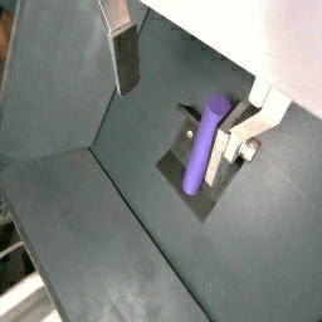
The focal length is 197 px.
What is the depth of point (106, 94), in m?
0.455
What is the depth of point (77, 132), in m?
0.486
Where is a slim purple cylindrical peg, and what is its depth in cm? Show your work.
Location: (201, 146)
Opposite edges: (185, 192), (221, 96)
Span in pixels = √((221 − 185)² + (192 − 96)²) = 103 px
Real span ≈ 15.0 cm
Distance from the camera = focal length × real span ÷ span in pixels = 197 × 15.0 ÷ 103 = 28.7 cm
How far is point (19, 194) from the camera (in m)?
0.467
